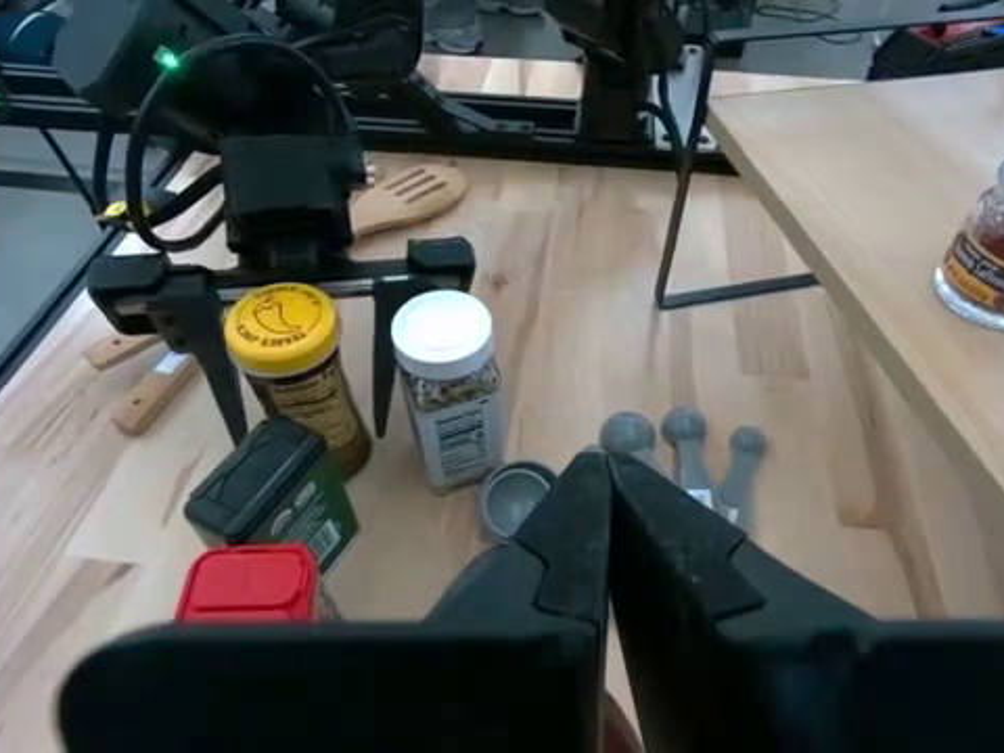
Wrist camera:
- Would a gripper entering from the right border of the photo reach the dark grey square tin at (270, 496) sooner than one entering from the left border?
= no
- To centre the dark grey square tin at (270, 496) by trimming the frame, which side should I trim, right or left?
= right
- Which side of the frame should the arm head for if it wants to touch the round yellow-capped jar at (298, 367): left or right?
= left
